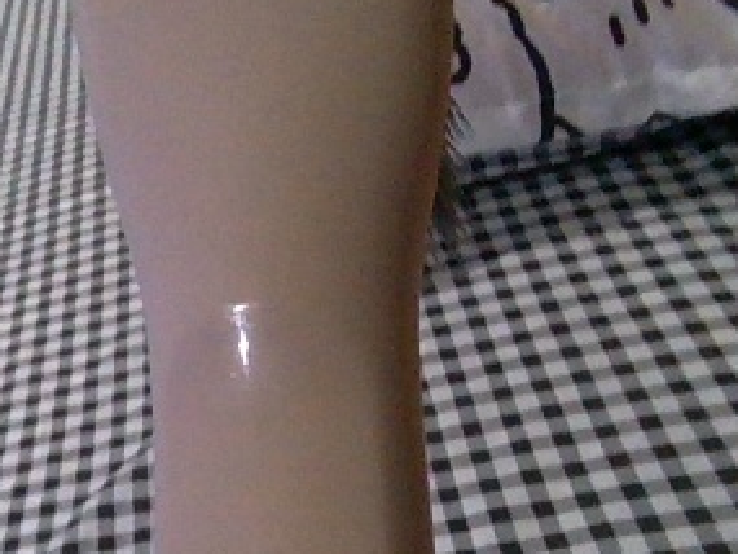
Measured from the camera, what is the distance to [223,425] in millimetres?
83

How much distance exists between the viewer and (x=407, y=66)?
0.315 ft

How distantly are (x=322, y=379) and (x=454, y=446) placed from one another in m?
0.498

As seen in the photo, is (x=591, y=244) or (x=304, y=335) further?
(x=591, y=244)

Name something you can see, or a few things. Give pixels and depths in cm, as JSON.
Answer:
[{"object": "pink brush handle", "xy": [268, 213], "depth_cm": 8.9}]

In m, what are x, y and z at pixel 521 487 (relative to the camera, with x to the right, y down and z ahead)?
(0.077, 0.109, 0.542)

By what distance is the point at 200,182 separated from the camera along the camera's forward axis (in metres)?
0.091

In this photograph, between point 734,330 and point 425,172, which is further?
point 734,330

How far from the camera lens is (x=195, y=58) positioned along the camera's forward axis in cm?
9.3

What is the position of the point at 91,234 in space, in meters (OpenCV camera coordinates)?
(-0.224, -0.036, 0.822)

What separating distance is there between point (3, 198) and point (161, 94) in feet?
2.816

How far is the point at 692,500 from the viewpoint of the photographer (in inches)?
20.37

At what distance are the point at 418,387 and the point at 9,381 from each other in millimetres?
657

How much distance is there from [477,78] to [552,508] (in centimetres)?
27.6

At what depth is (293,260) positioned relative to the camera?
8.8 cm

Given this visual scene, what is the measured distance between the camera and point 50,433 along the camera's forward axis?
64.6cm

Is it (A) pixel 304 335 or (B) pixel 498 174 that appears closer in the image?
(A) pixel 304 335

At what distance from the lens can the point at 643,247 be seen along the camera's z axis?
665mm
